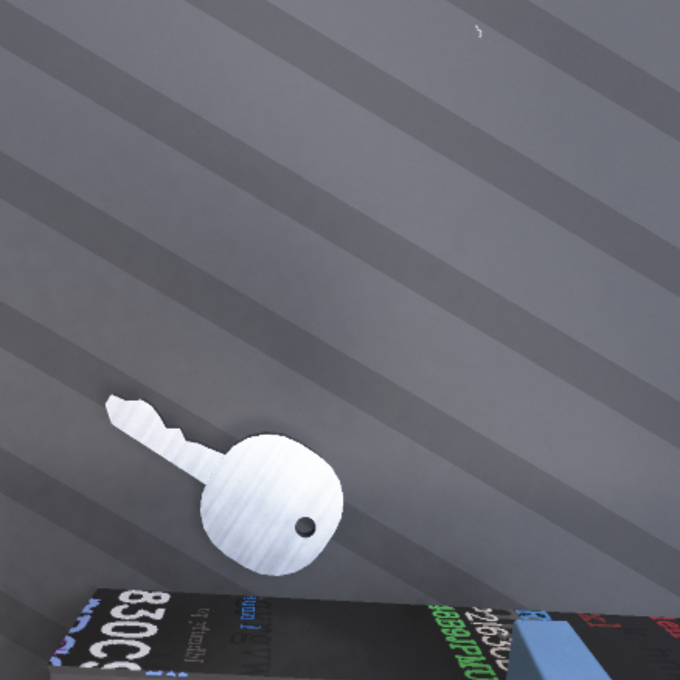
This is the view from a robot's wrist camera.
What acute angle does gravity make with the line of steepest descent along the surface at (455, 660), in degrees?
0
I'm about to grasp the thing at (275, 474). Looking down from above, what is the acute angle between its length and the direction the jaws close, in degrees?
32
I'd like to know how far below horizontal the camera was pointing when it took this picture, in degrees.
85
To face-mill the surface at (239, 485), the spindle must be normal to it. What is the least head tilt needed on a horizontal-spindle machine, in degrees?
90
